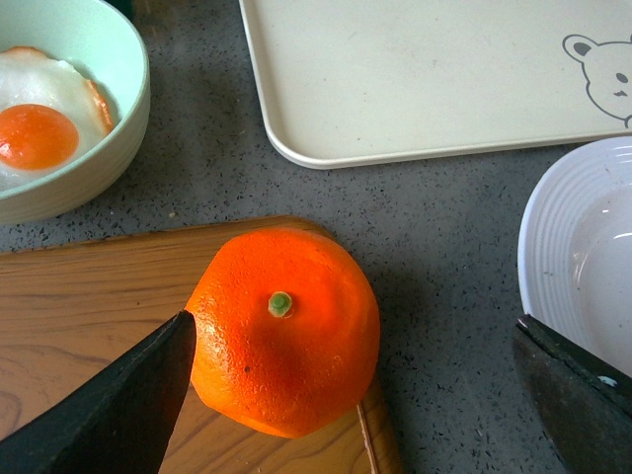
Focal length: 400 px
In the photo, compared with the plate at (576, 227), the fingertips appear lower.
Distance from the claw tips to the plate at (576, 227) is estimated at 6 in.
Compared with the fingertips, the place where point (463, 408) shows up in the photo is lower.
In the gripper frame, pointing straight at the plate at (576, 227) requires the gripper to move down.
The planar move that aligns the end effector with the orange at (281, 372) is 1 in left and 1 in down.
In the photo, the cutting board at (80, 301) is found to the left of the gripper.
